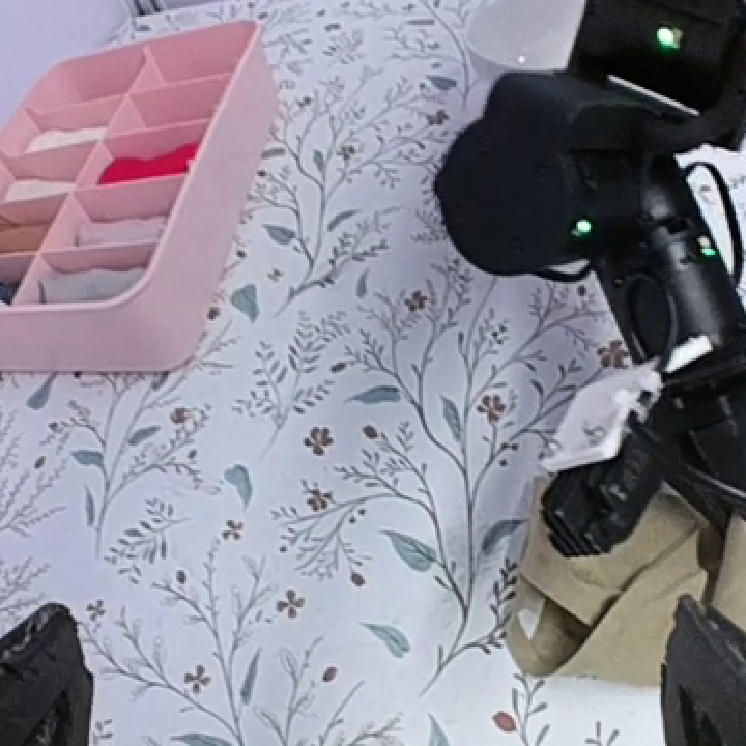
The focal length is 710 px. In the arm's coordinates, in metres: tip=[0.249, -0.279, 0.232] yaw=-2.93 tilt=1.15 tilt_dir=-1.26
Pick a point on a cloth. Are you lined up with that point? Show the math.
Cloth: at (593, 616)
Going straight down, the gripper lands at: (490, 740)
Error right in the picture ≈ 0.049 m
Error up in the picture ≈ 0.049 m
Picture right, in the arm's axes = (cos(yaw), sin(yaw)) = (cos(-2.93), sin(-2.93)) = (-0.978, -0.210)
Picture up, in the arm's axes = (-sin(yaw), cos(yaw)) = (0.210, -0.978)
Move = error right × picture right + error up × picture up = 0.049 × (-0.978, -0.210) + 0.049 × (0.210, -0.978) = (-0.038, -0.058) m
Goal = tip + move = (0.249, -0.279) + (-0.038, -0.058) = (0.211, -0.337) m
Distance to move = √((-0.038)² + (-0.058)²) = 0.069 m
Lined up (within 0.02 m)? 0.069 ≥ 0.02, so no
